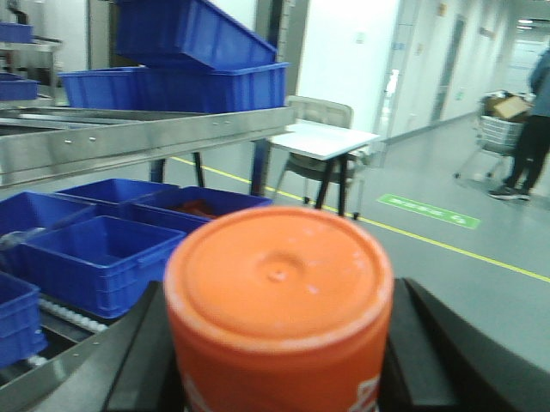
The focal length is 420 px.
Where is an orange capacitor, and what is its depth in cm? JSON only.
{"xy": [279, 296], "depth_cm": 7.8}
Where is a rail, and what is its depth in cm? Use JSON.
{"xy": [130, 138], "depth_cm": 94.3}
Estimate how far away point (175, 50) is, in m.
1.167
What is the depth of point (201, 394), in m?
0.073
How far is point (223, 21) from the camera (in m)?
1.188
